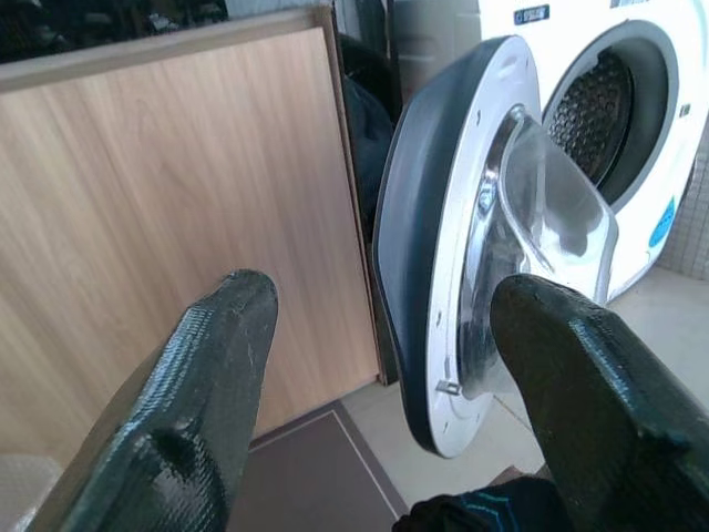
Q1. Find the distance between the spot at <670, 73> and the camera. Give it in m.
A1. 0.772 m, roughly.

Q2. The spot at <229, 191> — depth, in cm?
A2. The camera is 62.0 cm from the spot at <229, 191>.

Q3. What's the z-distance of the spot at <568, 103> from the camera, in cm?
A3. 74.6 cm from the camera.

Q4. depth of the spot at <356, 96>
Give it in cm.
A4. Close to 64.9 cm.

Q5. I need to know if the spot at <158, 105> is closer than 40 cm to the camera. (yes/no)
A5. no

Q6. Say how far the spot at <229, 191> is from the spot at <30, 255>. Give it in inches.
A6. That's roughly 9.9 in.

